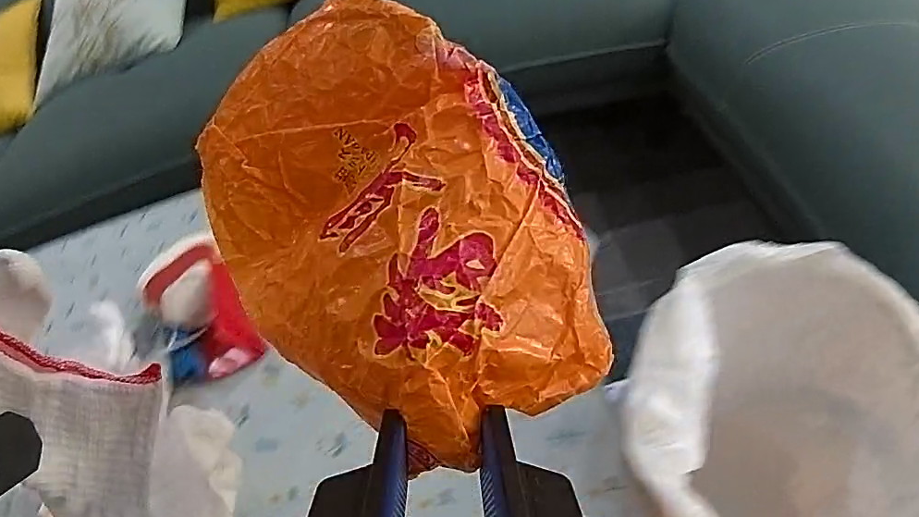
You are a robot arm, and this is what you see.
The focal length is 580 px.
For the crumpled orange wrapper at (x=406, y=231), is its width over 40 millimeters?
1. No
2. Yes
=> 2. Yes
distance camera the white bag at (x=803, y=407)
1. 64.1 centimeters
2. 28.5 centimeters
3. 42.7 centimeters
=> 3. 42.7 centimeters
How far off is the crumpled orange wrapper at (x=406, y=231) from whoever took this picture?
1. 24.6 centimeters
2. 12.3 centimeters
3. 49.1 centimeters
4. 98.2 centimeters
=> 2. 12.3 centimeters
